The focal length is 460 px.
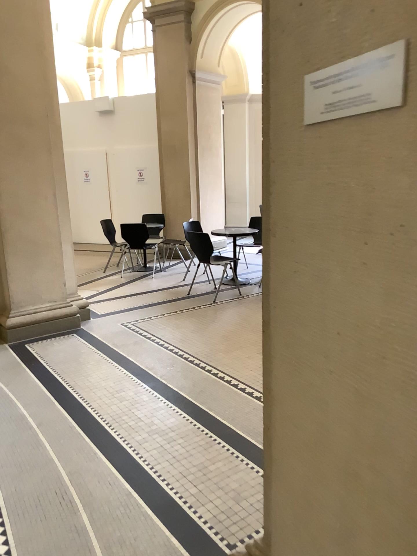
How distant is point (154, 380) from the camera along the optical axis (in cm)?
339

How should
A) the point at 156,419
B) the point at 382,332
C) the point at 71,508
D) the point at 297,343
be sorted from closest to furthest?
the point at 382,332
the point at 297,343
the point at 71,508
the point at 156,419

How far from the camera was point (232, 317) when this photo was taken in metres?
4.72

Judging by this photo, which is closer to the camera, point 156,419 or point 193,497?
point 193,497

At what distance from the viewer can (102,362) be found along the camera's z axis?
3.74m

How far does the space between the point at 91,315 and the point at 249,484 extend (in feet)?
10.4

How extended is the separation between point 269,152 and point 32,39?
3867 millimetres

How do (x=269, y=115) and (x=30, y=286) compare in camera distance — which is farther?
(x=30, y=286)

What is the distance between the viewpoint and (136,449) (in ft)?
8.25

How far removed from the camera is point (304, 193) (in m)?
0.88

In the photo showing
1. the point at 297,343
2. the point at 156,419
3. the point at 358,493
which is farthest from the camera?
the point at 156,419

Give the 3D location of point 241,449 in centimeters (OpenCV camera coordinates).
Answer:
(17, 93, 248)

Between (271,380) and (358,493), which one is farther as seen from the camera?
(271,380)

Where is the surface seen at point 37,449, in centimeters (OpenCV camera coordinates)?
(-95, 96, 255)

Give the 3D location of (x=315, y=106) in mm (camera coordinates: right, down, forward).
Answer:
(186, -300, 812)

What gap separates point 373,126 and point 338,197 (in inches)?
5.2

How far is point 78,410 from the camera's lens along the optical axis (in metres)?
2.95

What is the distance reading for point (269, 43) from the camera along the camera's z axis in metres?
1.01

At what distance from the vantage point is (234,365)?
3617 millimetres

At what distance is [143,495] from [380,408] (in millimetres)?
1728

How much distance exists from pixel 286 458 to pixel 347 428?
0.29 m

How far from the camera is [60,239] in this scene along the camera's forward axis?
4.53m

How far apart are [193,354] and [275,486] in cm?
271
